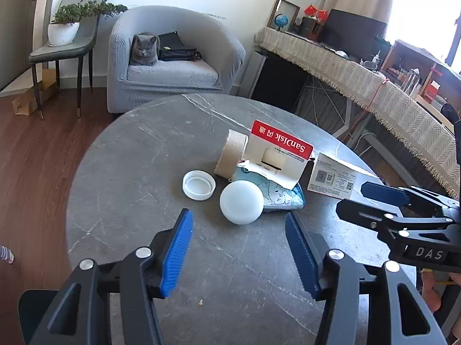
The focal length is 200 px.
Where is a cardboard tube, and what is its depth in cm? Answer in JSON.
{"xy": [230, 154], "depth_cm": 18.8}
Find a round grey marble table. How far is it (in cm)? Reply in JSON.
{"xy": [147, 181], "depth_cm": 18.2}
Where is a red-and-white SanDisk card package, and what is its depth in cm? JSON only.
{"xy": [278, 154], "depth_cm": 22.9}
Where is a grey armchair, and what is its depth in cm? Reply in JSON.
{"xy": [176, 73], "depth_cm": 90.3}
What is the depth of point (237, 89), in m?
1.761
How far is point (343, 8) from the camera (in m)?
1.171
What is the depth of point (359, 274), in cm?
6.3
